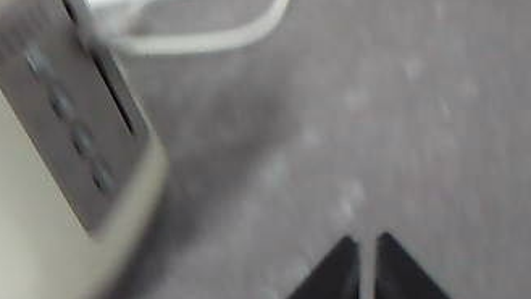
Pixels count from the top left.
Query: Distance of the toaster from the lens? Round it.
Result: roughly 31 cm
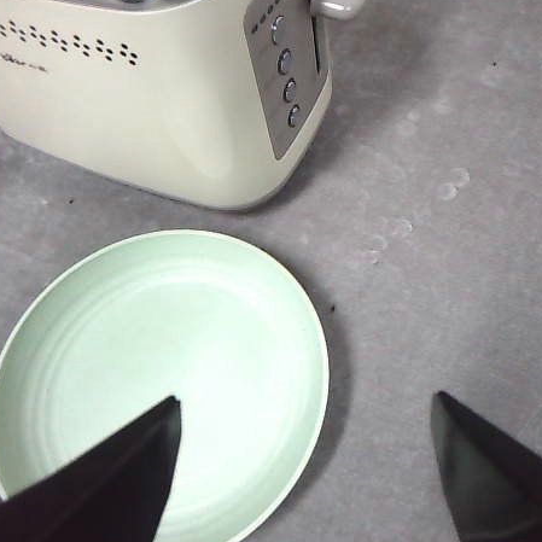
Query: Distance of the toaster from the lens? Round it.
Result: roughly 28 cm
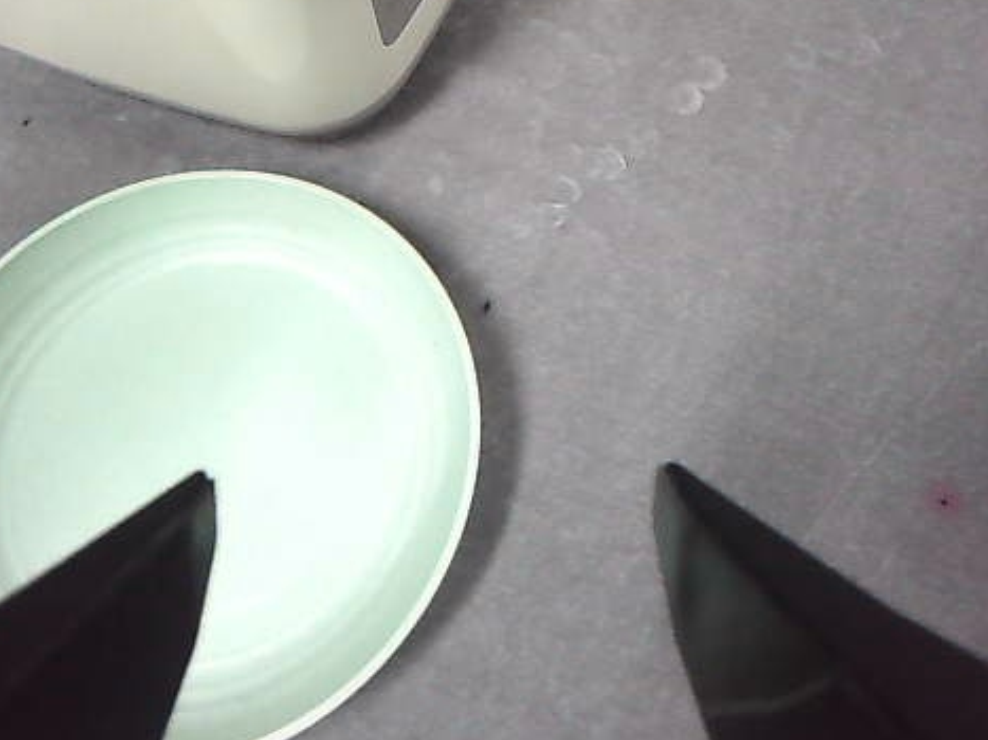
Query: Distance of the plate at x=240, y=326 from the lens? Round it.
Result: roughly 36 cm
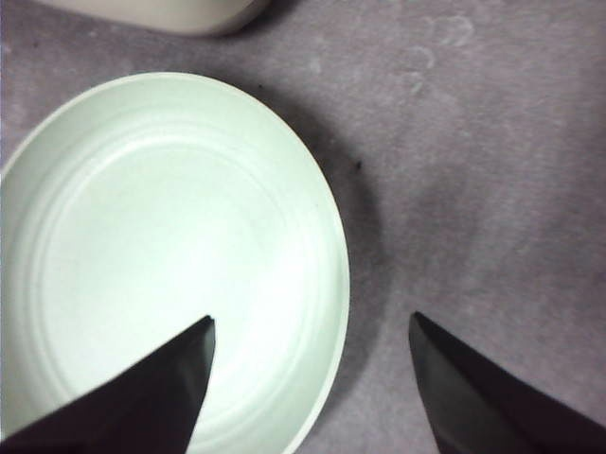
Query: Distance of the plate at x=165, y=203 from the lens? Round it.
Result: roughly 22 cm
